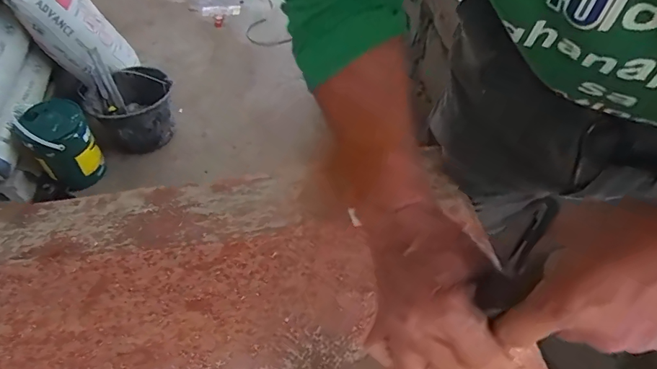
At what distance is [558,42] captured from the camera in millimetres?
315

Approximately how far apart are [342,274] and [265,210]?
135 mm

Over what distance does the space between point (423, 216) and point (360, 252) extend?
0.23 metres

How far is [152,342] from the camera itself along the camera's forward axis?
44.9cm

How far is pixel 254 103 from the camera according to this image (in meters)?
1.56

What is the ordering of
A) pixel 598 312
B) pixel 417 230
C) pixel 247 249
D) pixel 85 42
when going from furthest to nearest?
pixel 85 42, pixel 247 249, pixel 417 230, pixel 598 312

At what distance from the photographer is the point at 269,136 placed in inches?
56.73

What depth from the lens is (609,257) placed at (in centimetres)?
24.3

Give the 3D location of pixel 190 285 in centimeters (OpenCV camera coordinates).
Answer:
(-16.2, 11.9, 49.4)

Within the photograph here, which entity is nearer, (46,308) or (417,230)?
(417,230)

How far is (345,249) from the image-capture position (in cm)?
52.4

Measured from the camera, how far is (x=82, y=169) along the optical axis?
4.038 feet

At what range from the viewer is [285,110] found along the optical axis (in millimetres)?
1497

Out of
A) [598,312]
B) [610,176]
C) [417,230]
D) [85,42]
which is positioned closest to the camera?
[598,312]

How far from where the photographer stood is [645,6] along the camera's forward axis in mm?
254

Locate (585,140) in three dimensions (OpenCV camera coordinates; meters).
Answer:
(0.255, -0.044, 0.471)

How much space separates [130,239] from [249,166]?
848mm

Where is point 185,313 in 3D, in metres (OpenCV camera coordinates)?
(-0.161, 0.144, 0.472)

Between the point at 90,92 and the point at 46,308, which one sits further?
the point at 90,92

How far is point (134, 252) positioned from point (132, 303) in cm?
6.8

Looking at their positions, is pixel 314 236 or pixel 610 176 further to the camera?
pixel 314 236

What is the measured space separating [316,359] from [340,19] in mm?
321

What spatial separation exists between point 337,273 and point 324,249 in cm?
3.5
